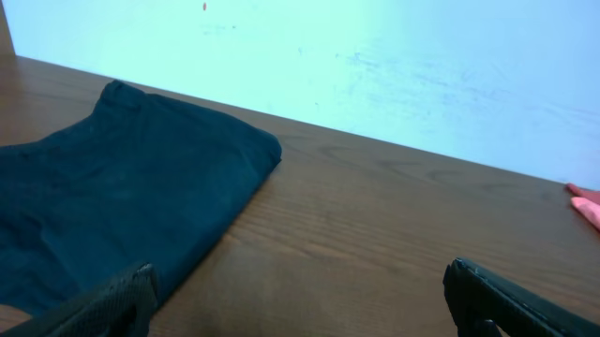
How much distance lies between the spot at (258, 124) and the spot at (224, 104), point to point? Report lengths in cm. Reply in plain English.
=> The estimated distance from the spot at (224, 104) to the spot at (258, 124) is 9.3 centimeters.
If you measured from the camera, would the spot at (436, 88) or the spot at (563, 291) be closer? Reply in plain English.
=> Of the spot at (436, 88) and the spot at (563, 291), the camera is closer to the spot at (563, 291).
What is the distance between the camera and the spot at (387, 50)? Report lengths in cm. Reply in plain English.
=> Measured from the camera, the spot at (387, 50) is 52.9 centimeters away.
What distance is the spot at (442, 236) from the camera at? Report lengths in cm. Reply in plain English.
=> Relative to the camera, the spot at (442, 236) sits at a depth of 40.2 centimeters.
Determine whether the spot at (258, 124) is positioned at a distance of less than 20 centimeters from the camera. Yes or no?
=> No
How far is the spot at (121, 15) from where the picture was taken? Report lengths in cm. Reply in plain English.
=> The estimated depth of the spot at (121, 15) from the camera is 51.9 centimeters.
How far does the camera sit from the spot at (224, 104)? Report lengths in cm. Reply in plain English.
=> From where the picture was taken, the spot at (224, 104) is about 59.0 centimeters away.
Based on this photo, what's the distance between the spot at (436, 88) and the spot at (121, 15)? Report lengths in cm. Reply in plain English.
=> A straight line from the spot at (436, 88) to the spot at (121, 15) would be 57.3 centimeters long.
